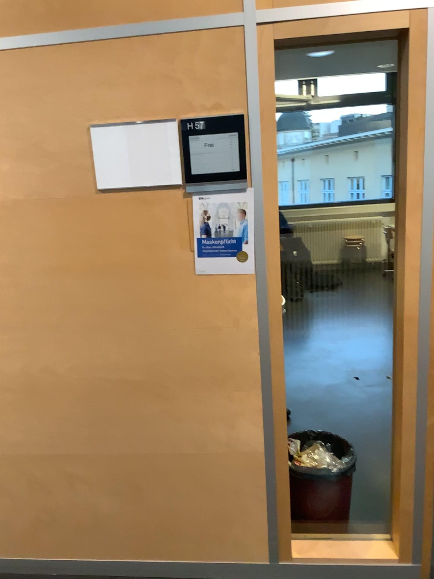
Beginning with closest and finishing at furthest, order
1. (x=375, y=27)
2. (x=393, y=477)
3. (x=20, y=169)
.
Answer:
(x=375, y=27)
(x=20, y=169)
(x=393, y=477)

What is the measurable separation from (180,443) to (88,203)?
966 millimetres

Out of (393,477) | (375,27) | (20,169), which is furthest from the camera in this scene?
(393,477)

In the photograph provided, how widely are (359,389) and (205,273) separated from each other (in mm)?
2295

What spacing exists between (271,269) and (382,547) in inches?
48.3

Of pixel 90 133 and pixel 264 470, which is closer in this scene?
pixel 90 133

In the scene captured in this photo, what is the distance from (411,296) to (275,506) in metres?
0.99

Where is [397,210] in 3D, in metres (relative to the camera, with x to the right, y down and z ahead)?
(0.61, -0.24, 1.62)

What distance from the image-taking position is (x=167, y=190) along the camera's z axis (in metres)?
1.65

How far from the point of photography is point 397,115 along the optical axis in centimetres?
155

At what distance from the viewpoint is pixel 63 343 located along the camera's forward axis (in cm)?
181

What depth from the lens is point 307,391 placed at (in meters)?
3.57

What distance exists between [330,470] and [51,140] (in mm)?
1732

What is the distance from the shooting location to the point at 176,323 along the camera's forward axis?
5.76 feet

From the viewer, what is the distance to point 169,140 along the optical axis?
1.61 meters

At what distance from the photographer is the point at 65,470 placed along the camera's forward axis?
1.93 meters

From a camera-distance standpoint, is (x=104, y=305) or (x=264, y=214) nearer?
(x=264, y=214)

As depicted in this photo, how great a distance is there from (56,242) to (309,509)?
1.54 metres

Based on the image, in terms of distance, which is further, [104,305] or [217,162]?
[104,305]

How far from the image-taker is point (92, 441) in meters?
1.89

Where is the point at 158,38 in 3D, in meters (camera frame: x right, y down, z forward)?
(-0.19, -0.79, 1.55)

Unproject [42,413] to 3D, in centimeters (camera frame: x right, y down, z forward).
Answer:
(-68, 51, 189)

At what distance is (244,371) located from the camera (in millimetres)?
1773
